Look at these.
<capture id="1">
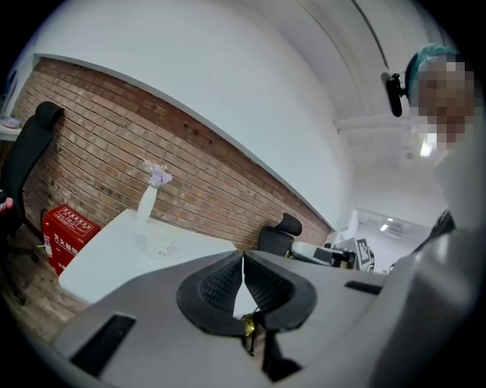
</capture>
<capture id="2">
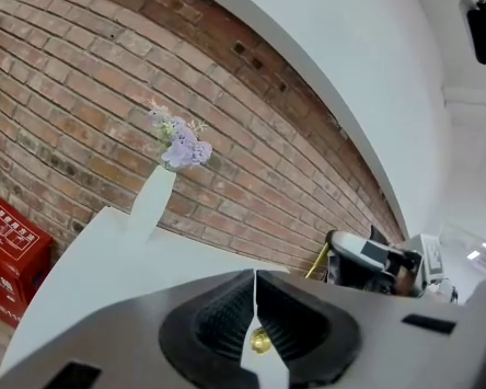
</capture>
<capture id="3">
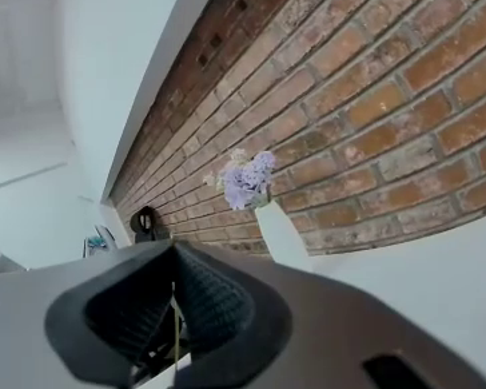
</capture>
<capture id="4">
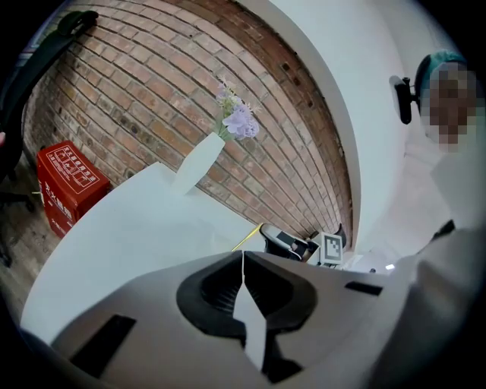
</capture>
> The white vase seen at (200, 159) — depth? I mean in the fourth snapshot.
0.310 metres
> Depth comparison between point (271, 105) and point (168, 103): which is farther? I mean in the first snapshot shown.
point (271, 105)
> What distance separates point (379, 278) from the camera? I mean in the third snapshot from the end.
0.174 metres
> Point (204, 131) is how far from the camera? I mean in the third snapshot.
0.645 metres
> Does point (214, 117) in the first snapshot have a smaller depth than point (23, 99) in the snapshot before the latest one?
yes
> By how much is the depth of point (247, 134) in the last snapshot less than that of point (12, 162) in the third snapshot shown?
1.201 metres
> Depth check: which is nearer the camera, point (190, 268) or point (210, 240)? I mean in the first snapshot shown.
point (190, 268)
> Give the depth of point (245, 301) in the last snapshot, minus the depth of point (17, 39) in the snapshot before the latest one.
-0.526 metres
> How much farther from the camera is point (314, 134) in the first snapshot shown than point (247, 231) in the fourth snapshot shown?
0.579 metres
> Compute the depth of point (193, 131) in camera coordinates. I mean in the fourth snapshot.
0.373 metres
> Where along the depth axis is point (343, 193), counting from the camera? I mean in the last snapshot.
0.788 metres
